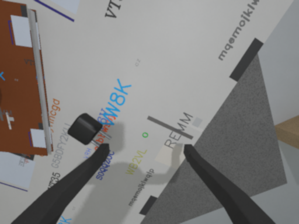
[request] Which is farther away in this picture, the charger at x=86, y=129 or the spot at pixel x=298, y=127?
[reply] The spot at pixel x=298, y=127 is deeper.
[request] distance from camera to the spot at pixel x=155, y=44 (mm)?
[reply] Maybe 130 millimeters.
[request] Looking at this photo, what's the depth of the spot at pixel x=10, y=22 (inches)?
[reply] 4.4 inches.
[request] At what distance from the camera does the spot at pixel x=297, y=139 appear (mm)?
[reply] 907 millimeters or so.
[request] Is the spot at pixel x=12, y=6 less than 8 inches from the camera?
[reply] Yes.
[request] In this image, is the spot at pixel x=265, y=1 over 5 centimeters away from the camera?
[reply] Yes.
